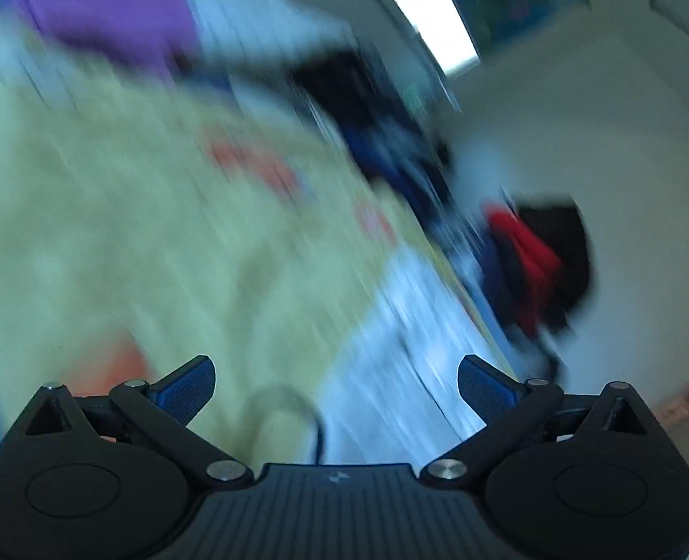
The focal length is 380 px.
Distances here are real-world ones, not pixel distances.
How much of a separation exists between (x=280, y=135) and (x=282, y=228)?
0.774 ft

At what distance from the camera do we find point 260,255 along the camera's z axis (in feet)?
1.166

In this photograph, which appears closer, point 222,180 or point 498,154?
point 222,180

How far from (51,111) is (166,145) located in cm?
12.9

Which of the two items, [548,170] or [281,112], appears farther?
[548,170]

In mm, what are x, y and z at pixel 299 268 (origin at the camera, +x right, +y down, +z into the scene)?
(-49, -13, 411)

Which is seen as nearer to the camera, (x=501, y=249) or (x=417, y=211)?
(x=417, y=211)

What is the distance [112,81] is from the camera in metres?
0.301

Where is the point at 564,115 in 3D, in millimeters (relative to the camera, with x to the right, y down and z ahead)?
(1732, -1272, 2391)

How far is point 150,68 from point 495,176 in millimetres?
2719

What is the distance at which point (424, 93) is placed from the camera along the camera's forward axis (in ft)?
7.243

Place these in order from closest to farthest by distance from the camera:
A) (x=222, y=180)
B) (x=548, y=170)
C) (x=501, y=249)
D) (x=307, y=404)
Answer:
1. (x=307, y=404)
2. (x=222, y=180)
3. (x=501, y=249)
4. (x=548, y=170)

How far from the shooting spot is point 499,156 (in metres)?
2.655

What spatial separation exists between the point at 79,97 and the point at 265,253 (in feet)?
0.802

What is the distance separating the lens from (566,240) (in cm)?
177.7

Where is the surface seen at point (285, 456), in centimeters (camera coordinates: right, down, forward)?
(-4.2, 12.8, 25.2)

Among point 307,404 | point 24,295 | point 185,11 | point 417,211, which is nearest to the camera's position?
point 24,295

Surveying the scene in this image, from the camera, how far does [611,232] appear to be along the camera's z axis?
82.96 inches

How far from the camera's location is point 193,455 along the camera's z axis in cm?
6.4

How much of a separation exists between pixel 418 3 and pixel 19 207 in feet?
7.717

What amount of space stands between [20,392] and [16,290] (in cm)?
5.8

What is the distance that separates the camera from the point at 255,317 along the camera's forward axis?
310 millimetres

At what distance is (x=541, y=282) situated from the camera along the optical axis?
168.0 cm
